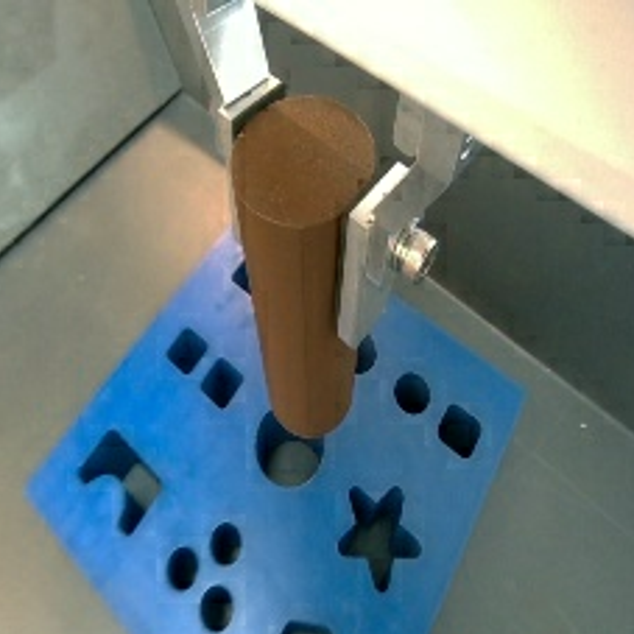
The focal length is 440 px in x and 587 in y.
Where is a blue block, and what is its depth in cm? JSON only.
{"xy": [168, 451], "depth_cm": 27.8}
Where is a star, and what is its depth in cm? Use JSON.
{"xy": [378, 534], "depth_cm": 29.1}
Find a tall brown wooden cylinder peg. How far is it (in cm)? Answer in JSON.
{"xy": [300, 168], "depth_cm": 11.7}
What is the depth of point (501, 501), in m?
0.30
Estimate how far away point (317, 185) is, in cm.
11.4
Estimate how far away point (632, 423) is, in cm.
31.1
